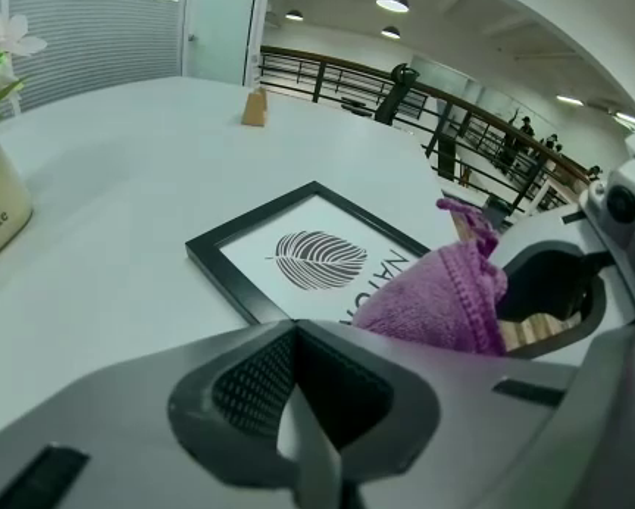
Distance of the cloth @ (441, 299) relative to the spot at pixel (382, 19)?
5477 millimetres.
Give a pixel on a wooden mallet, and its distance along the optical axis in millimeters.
There isn't a wooden mallet in this view.
